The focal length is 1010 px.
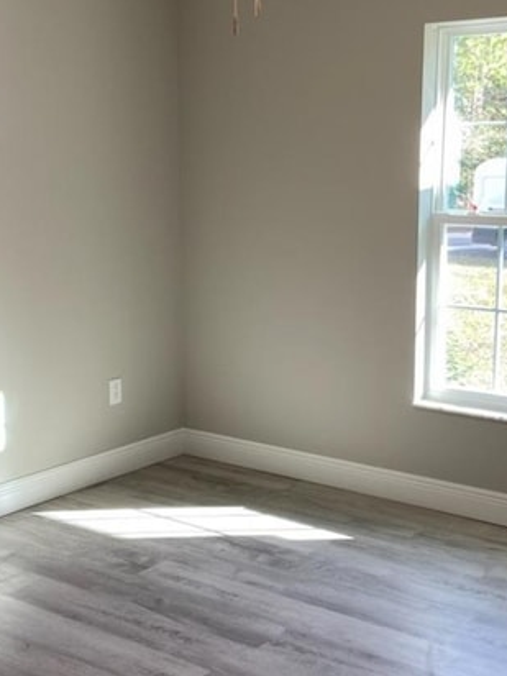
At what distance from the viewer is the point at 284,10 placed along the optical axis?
446 centimetres

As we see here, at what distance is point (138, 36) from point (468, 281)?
186 centimetres

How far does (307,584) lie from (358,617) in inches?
12.0

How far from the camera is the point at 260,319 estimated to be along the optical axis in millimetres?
4797

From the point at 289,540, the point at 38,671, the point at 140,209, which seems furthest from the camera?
the point at 140,209

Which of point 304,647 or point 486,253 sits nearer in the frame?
point 304,647

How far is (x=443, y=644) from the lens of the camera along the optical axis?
3.12 m

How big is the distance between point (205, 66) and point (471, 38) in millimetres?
1300

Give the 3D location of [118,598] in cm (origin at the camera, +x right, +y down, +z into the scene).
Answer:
(-46, 89, 346)

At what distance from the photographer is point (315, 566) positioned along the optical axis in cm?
371

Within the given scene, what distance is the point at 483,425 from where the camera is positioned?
4.15m

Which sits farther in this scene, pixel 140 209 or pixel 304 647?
pixel 140 209

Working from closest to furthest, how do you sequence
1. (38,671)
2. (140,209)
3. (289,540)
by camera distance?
1. (38,671)
2. (289,540)
3. (140,209)

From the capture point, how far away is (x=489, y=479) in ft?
13.6

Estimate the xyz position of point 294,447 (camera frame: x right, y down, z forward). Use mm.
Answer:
(195, 515, 4764)

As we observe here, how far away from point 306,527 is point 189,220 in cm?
168

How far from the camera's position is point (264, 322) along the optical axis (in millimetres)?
4780

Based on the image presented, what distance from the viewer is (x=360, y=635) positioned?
3.18 metres

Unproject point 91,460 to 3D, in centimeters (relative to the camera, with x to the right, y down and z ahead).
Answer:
(-74, 56, 468)

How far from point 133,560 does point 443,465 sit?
1382mm

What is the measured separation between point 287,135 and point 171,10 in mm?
866

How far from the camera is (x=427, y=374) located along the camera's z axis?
14.3 feet

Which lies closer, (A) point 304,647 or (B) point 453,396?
(A) point 304,647
